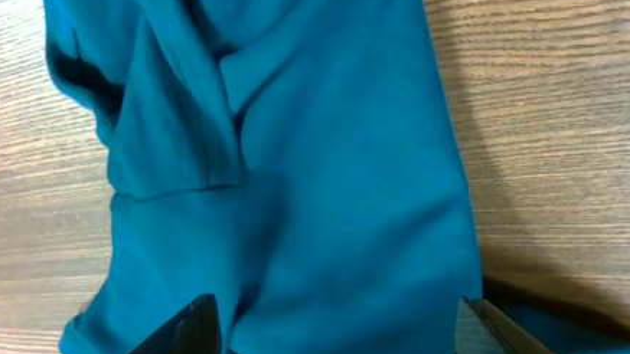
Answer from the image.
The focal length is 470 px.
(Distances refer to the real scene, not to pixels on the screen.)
d(the spot at (173, 13), the spot at (304, 111)) ... 0.064 m
d(the spot at (421, 292), the spot at (317, 161)) ... 0.073 m
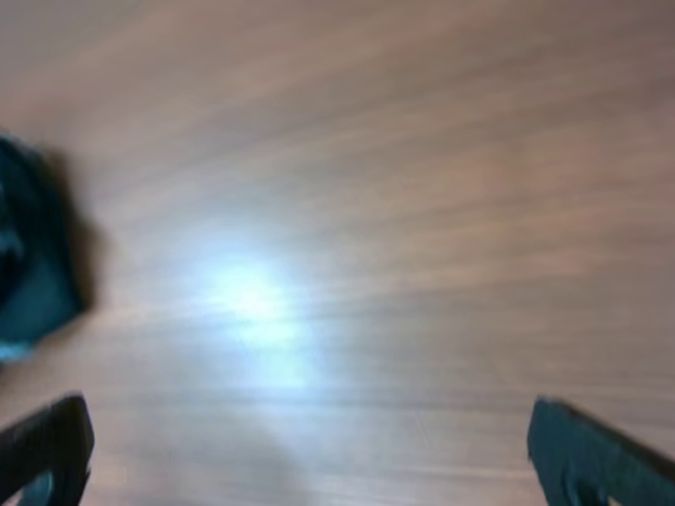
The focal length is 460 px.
d(the spot at (138, 97), the spot at (177, 35)) ... 0.086 m
d(the spot at (296, 314), the spot at (69, 482)) ... 0.284 m
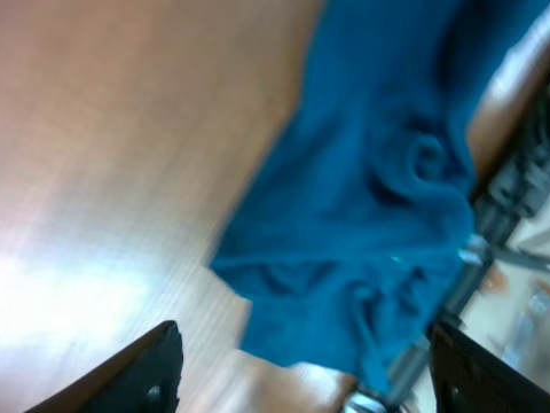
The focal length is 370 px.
d(the spot at (186, 290), the spot at (367, 217)) ... 0.192 m
d(the spot at (79, 76), the spot at (358, 114)) ... 0.246 m
